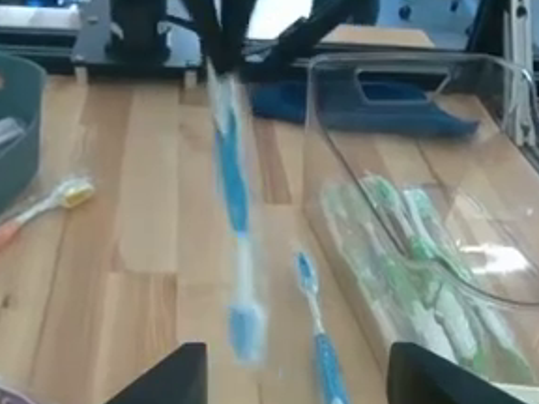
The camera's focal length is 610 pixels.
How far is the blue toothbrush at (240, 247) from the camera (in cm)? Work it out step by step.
True size ≈ 15.8 cm
Opposite edges: (226, 78), (250, 361)
Apparent size = √((250 - 226)² + (361 - 78)²) = 284 px
Distance from the camera = focal length · true size / apparent size = 610 · 15.8 / 284 = 33.9 cm
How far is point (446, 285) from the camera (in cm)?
39.5
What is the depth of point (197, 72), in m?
0.618
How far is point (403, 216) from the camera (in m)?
0.450
